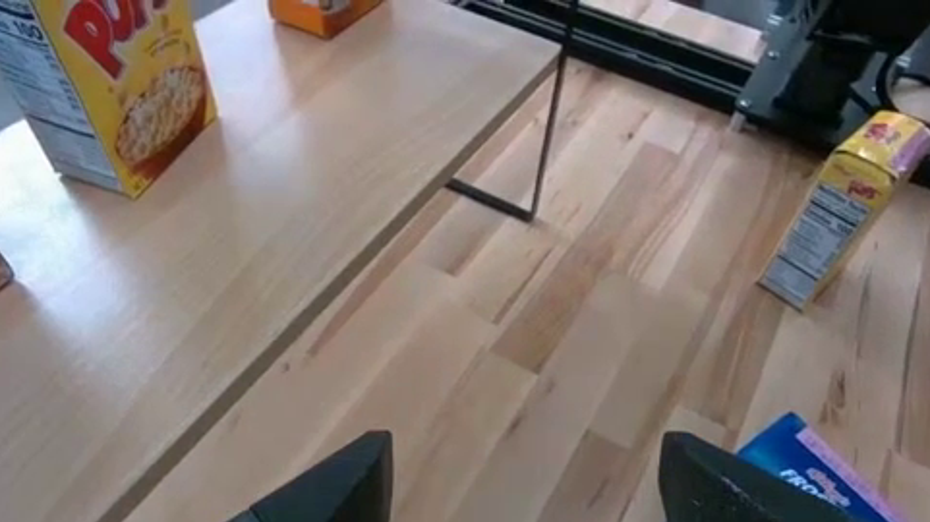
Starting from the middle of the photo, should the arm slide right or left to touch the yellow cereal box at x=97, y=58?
left
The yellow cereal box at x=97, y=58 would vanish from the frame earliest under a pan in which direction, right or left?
right
